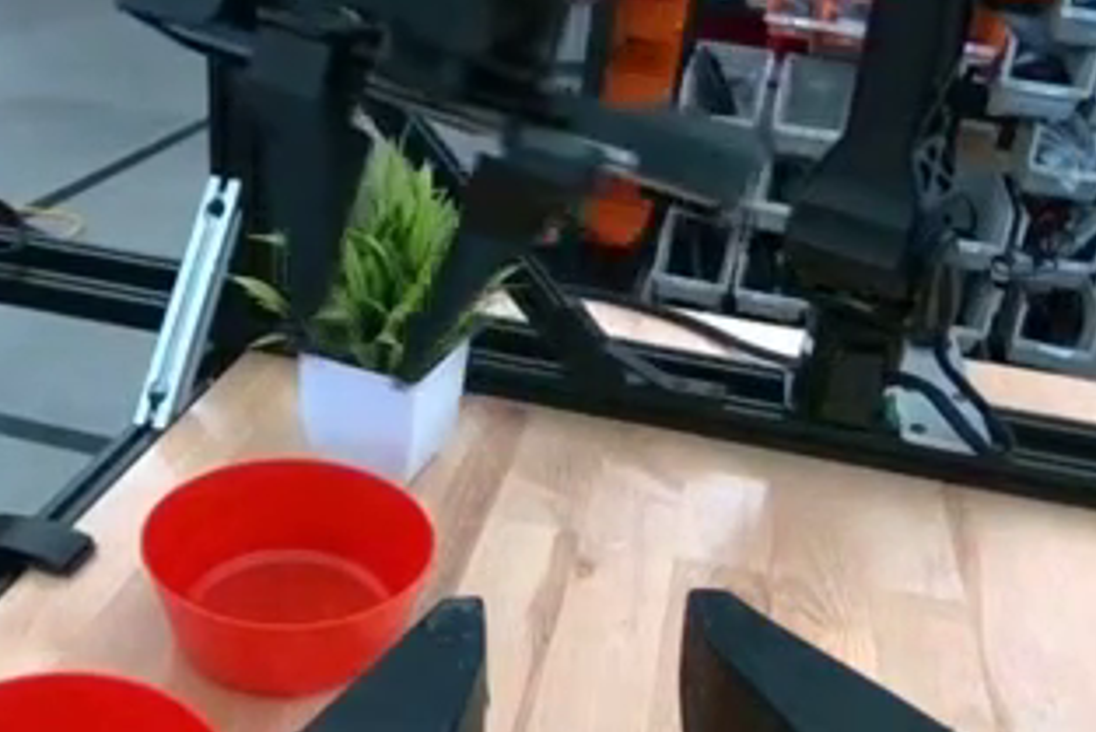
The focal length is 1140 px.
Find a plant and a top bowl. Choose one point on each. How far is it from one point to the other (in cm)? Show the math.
Plant: at (400, 229), depth ≈ 52.3 cm
Top bowl: at (292, 541), depth ≈ 52.0 cm
Gap across the image ≈ 15.1 cm
Depth gap = 52.3 - 52.0 = 0.3 cm
Total distance = √(gap across the image² + depth gap²) = √(15.1² + 0.3²) = 15.1 cm
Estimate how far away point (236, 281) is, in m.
0.67
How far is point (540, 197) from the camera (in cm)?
30.8
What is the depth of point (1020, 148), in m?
1.96
